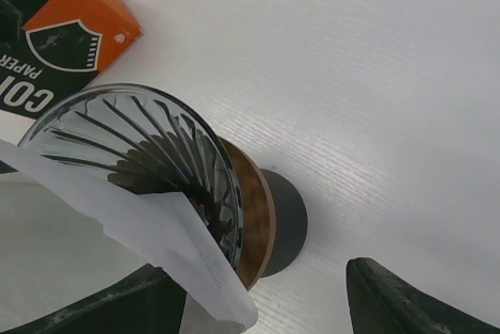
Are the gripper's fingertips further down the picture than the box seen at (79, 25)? yes
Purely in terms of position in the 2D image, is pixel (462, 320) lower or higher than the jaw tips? lower
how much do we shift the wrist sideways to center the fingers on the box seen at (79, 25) left 15.5 centimeters
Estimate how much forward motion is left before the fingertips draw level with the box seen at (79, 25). 24.6 centimeters
